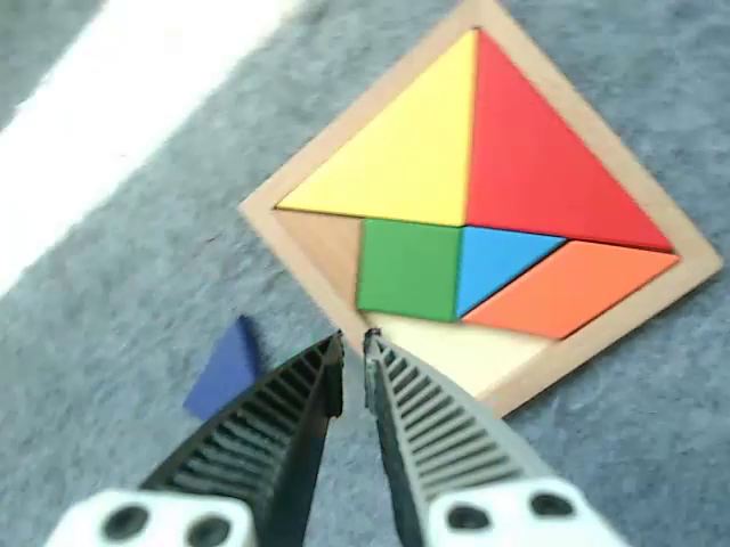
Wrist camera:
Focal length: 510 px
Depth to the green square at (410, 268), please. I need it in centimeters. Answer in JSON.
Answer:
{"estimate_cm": 19.0}
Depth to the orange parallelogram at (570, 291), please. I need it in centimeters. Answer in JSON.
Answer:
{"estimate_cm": 18.3}
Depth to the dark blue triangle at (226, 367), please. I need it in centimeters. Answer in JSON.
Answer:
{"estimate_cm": 20.4}
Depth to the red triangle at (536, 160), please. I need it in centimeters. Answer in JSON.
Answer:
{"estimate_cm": 18.0}
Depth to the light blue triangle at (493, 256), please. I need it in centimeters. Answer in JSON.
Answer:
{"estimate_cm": 18.5}
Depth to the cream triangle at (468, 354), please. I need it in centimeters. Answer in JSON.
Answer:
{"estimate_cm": 19.6}
